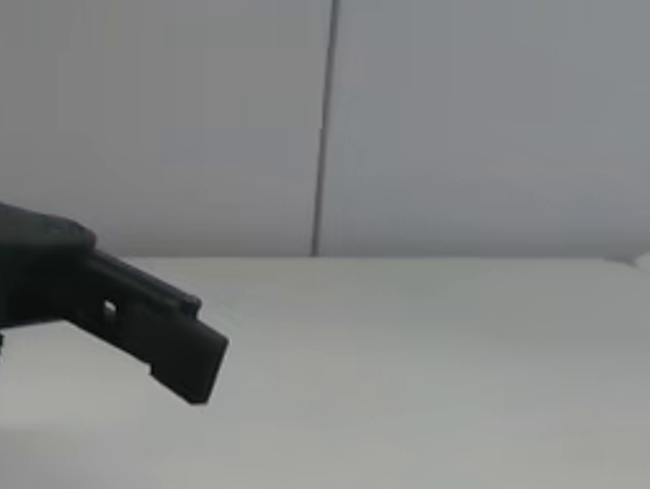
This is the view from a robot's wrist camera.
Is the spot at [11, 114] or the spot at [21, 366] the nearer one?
spot at [21, 366]
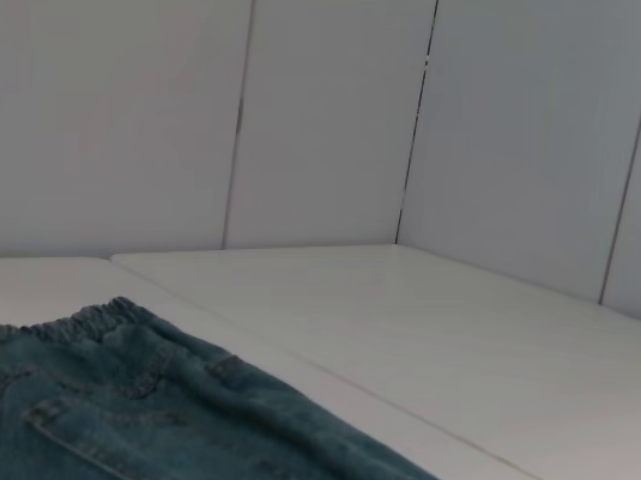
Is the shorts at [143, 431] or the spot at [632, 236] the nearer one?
shorts at [143, 431]
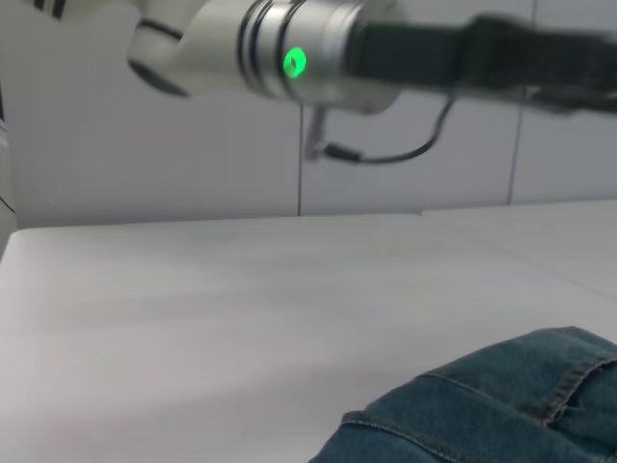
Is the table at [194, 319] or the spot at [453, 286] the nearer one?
table at [194, 319]
